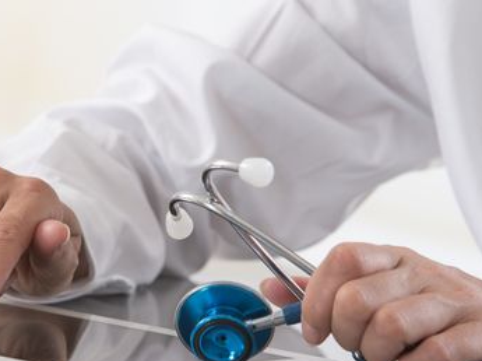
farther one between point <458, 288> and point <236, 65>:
Point <236, 65>
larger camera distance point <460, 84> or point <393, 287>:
Point <460, 84>
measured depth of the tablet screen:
92 cm
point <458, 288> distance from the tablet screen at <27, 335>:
22 cm
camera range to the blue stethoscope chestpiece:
83 cm
